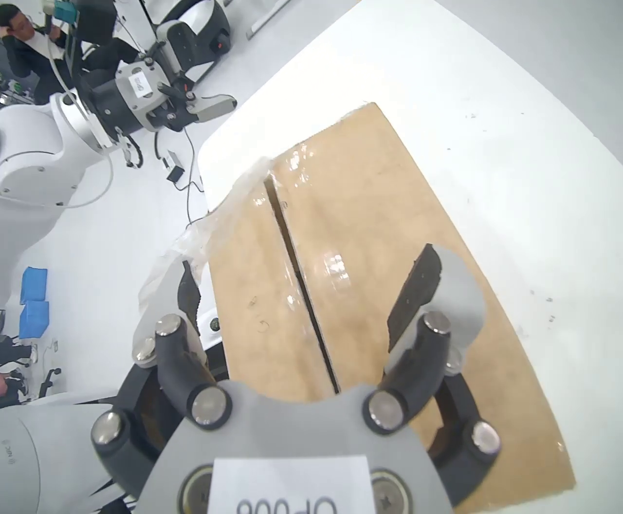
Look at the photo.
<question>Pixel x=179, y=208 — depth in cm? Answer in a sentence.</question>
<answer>Its depth is about 162.2 cm.</answer>
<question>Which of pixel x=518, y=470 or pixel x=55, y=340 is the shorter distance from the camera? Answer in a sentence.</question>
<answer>It's pixel x=518, y=470.</answer>
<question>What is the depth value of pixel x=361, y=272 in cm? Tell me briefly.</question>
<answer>Somewhere near 18.9 cm.</answer>
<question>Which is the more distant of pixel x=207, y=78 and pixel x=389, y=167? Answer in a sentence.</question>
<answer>Pixel x=207, y=78 is the more distant one.</answer>
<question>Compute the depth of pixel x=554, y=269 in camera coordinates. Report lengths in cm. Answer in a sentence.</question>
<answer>Its depth is about 24.1 cm.</answer>
